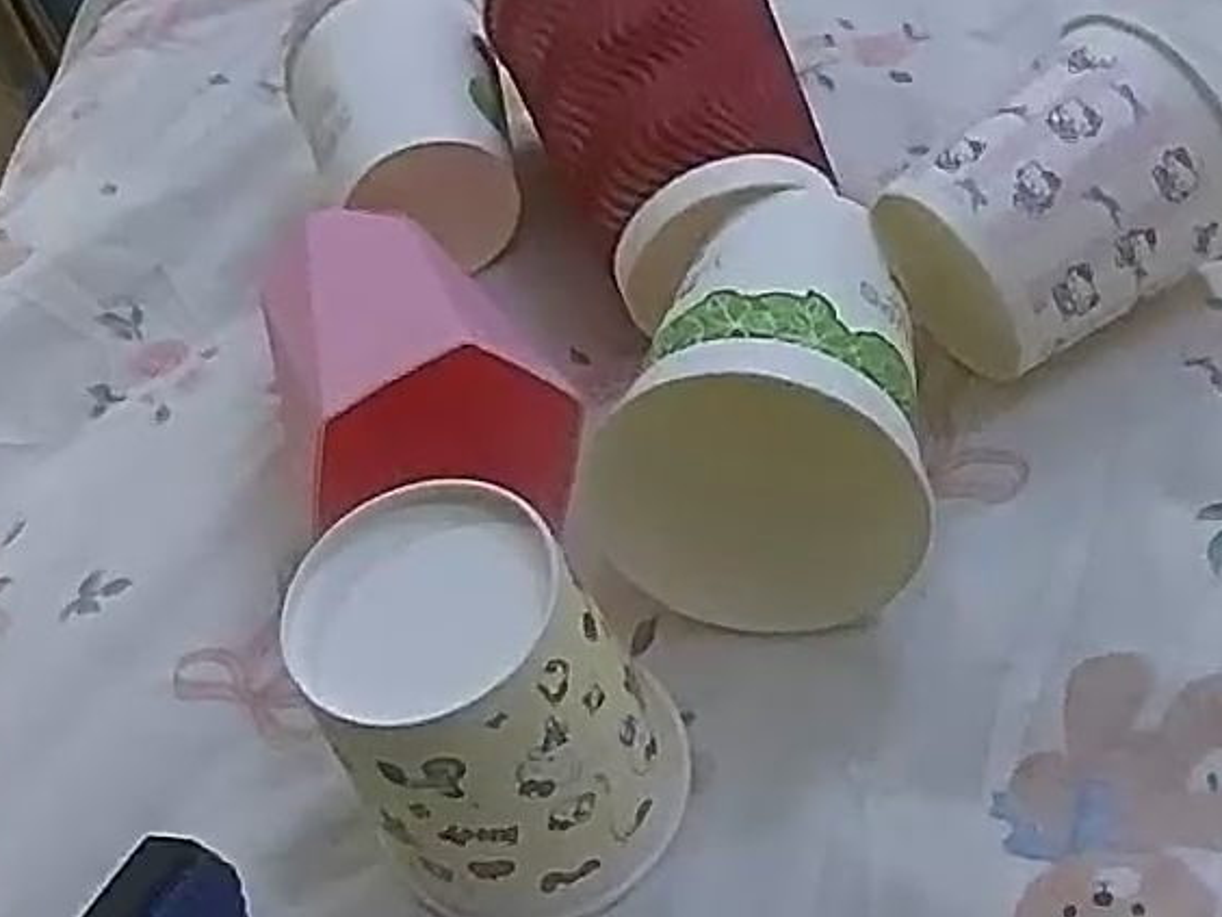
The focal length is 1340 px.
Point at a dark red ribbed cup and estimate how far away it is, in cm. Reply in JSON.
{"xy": [631, 29], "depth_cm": 33.8}
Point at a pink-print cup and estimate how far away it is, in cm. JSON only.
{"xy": [1101, 185], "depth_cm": 28.5}
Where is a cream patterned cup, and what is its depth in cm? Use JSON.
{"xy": [475, 694], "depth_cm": 21.4}
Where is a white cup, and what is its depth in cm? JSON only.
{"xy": [391, 68], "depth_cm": 36.2}
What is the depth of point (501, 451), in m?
0.297
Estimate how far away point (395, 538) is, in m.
0.238
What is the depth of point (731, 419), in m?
0.254
